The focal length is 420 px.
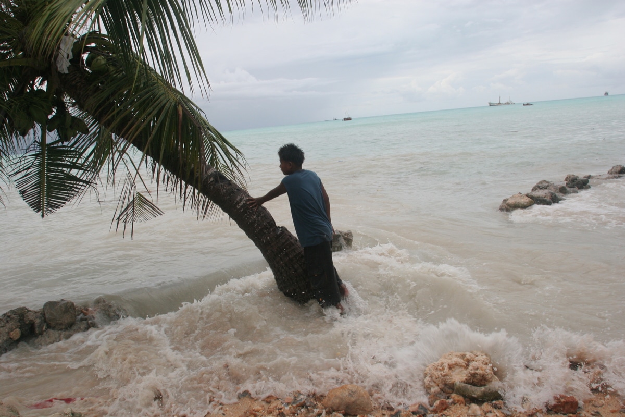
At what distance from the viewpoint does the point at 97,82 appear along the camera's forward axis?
3.77 m

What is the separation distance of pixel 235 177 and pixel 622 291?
180 inches

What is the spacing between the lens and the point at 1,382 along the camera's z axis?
373 centimetres

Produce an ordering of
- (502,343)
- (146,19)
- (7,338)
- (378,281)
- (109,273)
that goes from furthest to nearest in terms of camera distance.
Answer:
1. (109,273)
2. (378,281)
3. (7,338)
4. (502,343)
5. (146,19)

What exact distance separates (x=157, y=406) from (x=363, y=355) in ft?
5.73

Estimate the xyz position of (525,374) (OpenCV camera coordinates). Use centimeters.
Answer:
(164, 128, 322)

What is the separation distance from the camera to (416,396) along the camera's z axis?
316 cm

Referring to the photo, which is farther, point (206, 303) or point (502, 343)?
point (206, 303)

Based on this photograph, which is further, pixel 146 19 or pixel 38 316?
pixel 38 316

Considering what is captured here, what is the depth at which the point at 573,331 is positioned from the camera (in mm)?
3938

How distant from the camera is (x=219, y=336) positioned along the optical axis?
4246mm

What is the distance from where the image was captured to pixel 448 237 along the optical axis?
7.38 m

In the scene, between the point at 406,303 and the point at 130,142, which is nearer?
the point at 130,142

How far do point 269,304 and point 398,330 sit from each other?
155 centimetres

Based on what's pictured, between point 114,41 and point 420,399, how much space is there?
369cm

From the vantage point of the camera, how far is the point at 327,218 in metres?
4.53

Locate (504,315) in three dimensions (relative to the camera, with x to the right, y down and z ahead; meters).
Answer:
(1.99, 1.10, 4.32)

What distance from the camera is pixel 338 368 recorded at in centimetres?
357

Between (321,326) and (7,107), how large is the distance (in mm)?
3604

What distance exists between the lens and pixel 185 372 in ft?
12.0

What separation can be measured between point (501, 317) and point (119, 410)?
3613mm

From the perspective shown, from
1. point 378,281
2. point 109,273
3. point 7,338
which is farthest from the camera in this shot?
point 109,273

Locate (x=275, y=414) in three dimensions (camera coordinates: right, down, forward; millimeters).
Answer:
(-268, 1500, 3045)
